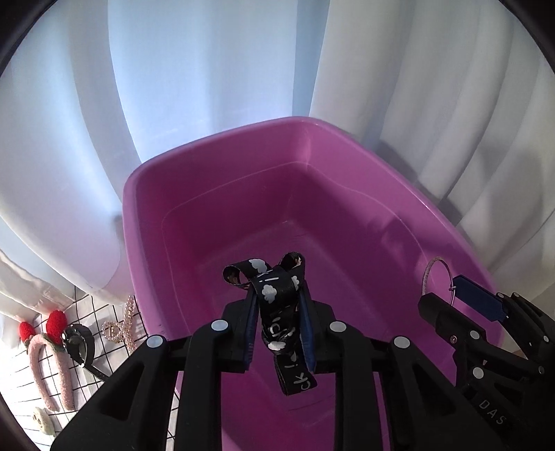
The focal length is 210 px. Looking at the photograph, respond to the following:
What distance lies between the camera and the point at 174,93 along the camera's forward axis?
18.7cm

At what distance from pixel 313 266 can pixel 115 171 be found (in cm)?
30.1

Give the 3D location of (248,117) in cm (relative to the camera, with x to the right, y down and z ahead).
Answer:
(-3.5, -14.0, 23.4)

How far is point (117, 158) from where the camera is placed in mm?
150

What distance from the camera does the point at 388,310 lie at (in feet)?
0.869

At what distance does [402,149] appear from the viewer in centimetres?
26.8

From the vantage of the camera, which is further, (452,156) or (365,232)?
(365,232)

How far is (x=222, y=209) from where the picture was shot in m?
0.278

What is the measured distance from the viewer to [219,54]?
0.163m

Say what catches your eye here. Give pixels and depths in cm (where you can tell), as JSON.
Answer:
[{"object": "gold pearl hair clip", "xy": [121, 326], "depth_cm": 23.2}, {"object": "pink plastic bin", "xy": [215, 139], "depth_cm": 20.6}, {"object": "grid-patterned cloth", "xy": [21, 375]}, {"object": "black watch", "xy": [82, 343]}, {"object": "black ribbon bow", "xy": [278, 323], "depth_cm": 10.8}]

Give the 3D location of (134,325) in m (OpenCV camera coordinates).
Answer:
(-0.218, 0.144, 0.248)

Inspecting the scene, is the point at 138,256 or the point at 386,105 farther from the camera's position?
the point at 386,105

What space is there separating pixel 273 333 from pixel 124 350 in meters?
0.285

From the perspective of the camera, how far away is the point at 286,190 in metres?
0.323

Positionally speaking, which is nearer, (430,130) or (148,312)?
(148,312)

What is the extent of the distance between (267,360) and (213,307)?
106 millimetres

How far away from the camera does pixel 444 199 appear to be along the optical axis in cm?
21.7

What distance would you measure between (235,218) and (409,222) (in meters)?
0.230
